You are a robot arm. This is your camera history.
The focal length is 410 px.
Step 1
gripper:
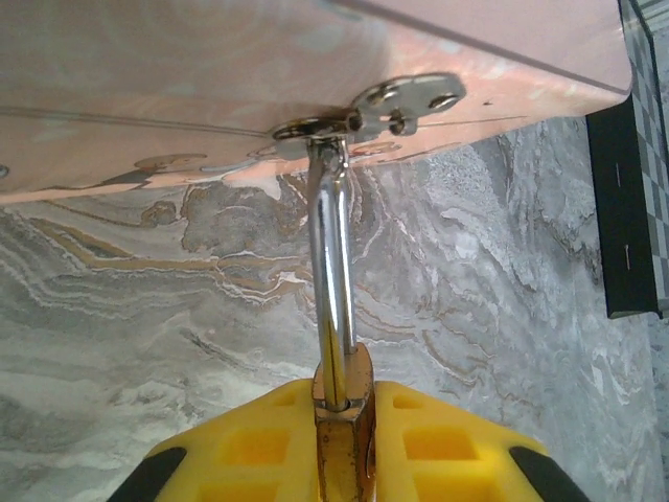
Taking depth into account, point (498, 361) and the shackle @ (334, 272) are 0.194 metres apart.
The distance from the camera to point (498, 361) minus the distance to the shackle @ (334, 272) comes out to 0.162 metres.
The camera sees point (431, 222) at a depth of 0.200 metres.
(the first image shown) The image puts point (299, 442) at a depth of 0.065 metres.
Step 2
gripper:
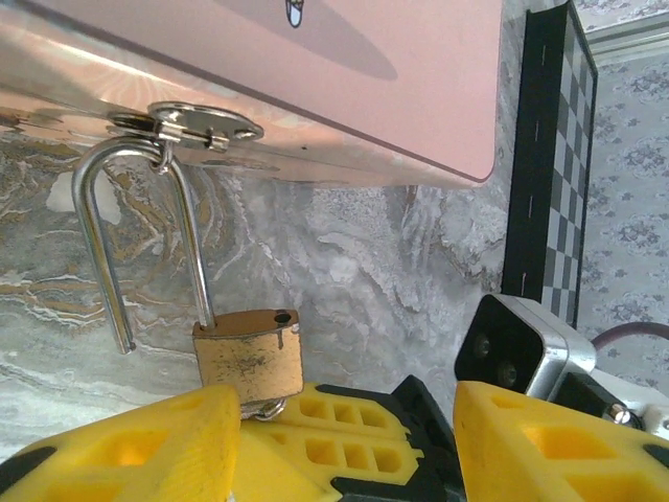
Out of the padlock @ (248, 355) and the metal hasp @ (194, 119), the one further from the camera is the padlock.
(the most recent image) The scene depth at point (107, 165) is 0.134 metres.
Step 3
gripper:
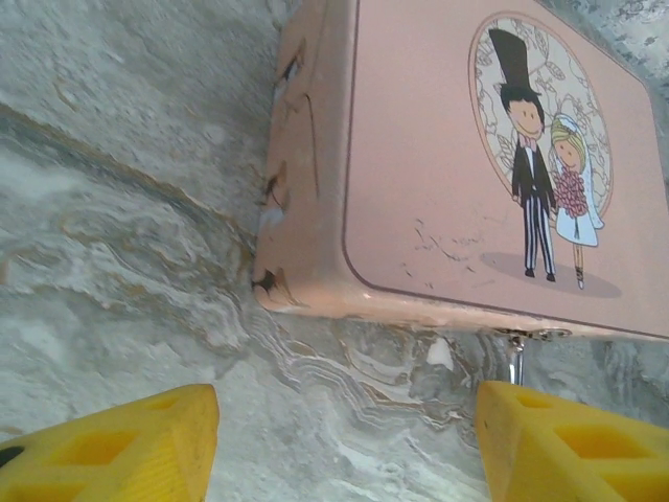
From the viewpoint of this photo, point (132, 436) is 0.070 metres away.
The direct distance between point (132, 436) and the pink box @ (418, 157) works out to 0.125 metres.
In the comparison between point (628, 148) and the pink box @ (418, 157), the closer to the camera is the pink box @ (418, 157).
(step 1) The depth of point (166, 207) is 0.111 metres.
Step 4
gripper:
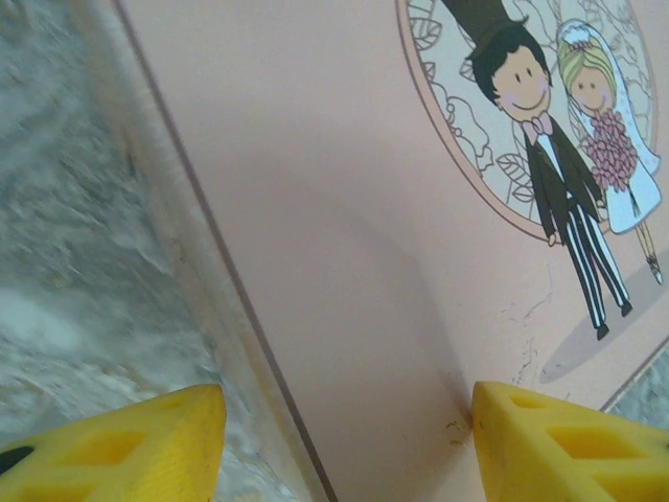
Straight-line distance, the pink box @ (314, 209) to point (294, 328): 0.024 metres.
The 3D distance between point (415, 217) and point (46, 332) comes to 0.120 metres.
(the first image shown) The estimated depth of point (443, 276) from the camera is 0.201 metres.
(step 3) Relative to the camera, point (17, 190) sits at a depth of 0.157 metres.
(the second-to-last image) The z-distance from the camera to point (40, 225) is 0.159 metres.
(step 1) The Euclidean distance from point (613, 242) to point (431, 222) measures 0.292 metres.
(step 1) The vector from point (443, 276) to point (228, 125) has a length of 0.159 metres.
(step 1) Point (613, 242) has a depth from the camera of 0.393 metres.
